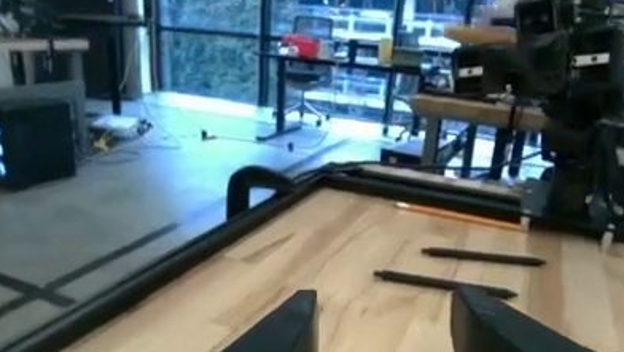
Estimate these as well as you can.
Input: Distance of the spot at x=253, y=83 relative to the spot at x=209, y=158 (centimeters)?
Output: 116 cm
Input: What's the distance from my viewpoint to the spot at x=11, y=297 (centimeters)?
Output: 203 cm
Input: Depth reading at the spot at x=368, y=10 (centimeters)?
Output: 447 cm
